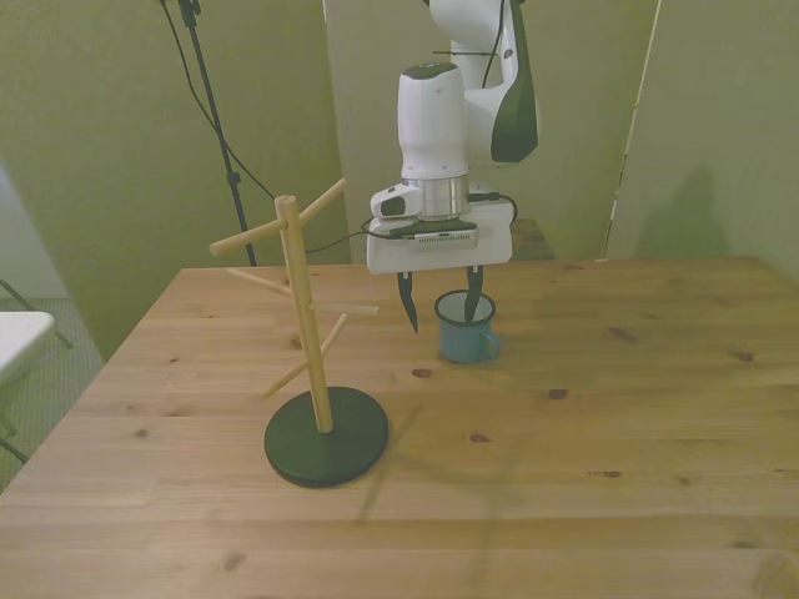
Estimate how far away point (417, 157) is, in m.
0.60
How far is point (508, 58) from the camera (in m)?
0.67
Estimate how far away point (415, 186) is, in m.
0.61
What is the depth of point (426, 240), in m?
0.65
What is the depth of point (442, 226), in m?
0.65
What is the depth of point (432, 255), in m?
0.66
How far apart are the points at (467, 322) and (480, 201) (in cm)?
17.4
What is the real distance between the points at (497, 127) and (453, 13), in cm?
22.3
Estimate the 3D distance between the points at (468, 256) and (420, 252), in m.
0.07
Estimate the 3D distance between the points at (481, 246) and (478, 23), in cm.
33.2
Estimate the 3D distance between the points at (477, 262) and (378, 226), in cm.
14.7
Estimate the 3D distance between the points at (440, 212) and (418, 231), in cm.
4.8
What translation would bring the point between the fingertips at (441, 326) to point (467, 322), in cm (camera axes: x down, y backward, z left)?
-0.6, 1.2, -3.7
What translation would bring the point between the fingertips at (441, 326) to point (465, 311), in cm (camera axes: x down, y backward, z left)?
-2.2, 1.5, -3.3
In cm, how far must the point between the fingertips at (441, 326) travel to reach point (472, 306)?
5.6
